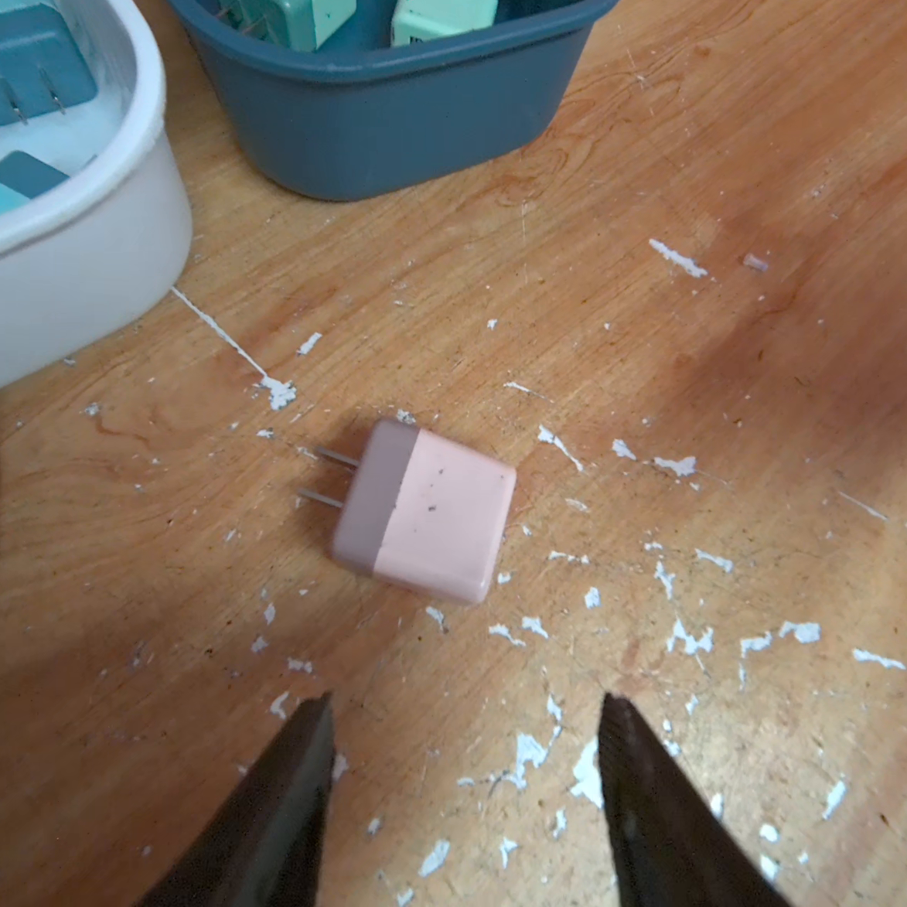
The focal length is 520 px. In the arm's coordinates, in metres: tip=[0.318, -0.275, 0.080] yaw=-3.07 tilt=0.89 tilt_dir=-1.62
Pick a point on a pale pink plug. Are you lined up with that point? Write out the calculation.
Pale pink plug: pixel (422, 522)
Where the gripper would land, going straight down: (428, 702)
Error right in the picture: about -0.005 m
Error up in the picture: about 0.043 m
Picture right, in the arm's axes = (cos(yaw), sin(yaw)) = (cos(-3.07), sin(-3.07)) = (-0.997, -0.072)
Picture up, in the arm's axes = (-sin(yaw), cos(yaw)) = (0.072, -0.997)
Move = error right * picture right + error up * picture up = -0.005 * (-0.997, -0.072) + 0.043 * (0.072, -0.997) = (0.008, -0.043) m
Goal = tip + move = (0.318, -0.275) + (0.008, -0.043) = (0.326, -0.318) m
Distance to move = sqrt(0.008^2 + (-0.043)^2) = 0.044 m
Lined up (within 0.02 m)? 0.044 >= 0.02, so no
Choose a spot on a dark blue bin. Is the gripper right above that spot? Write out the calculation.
Dark blue bin: pixel (355, 119)
Where the gripper would land, going straight down: (428, 702)
Error right in the picture: about -0.032 m
Error up in the picture: about 0.160 m
Picture right, in the arm's axes = (cos(yaw), sin(yaw)) = (cos(-3.07), sin(-3.07)) = (-0.997, -0.072)
Picture up, in the arm's axes = (-sin(yaw), cos(yaw)) = (0.072, -0.997)
Move = error right * picture right + error up * picture up = -0.032 * (-0.997, -0.072) + 0.160 * (0.072, -0.997) = (0.043, -0.157) m
Goal = tip + move = (0.318, -0.275) + (0.043, -0.157) = (0.361, -0.432) m
Distance to move = sqrt(0.043^2 + (-0.157)^2) = 0.163 m
Lined up (within 0.02 m)? 0.163 >= 0.02, so no
